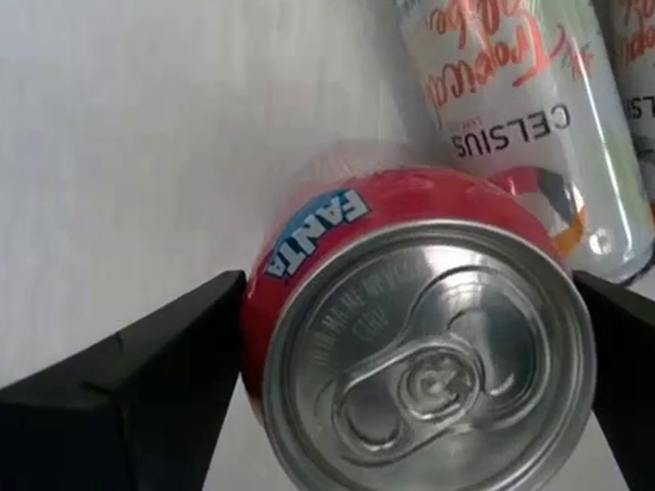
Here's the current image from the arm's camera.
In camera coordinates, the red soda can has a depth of 3.1 in.
